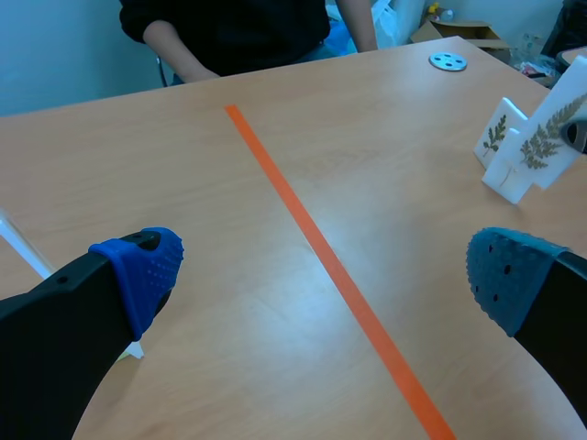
Of the point at (x=512, y=148) and the point at (x=138, y=317), the more distant from the viewpoint is the point at (x=512, y=148).
Between the point at (x=277, y=290) and the point at (x=138, y=317), the distance is 28.4 cm.
For the point at (x=401, y=334) versus the point at (x=393, y=236), the deeper object is the point at (x=393, y=236).
